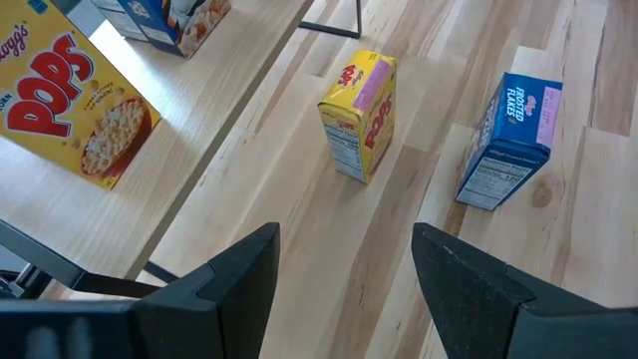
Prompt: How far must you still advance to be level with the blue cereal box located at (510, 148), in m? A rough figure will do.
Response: 0.13m

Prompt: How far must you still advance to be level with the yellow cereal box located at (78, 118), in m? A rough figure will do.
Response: 0.11m

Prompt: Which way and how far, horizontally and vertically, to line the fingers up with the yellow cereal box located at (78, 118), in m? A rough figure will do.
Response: 0.16m to the left, 0.02m up

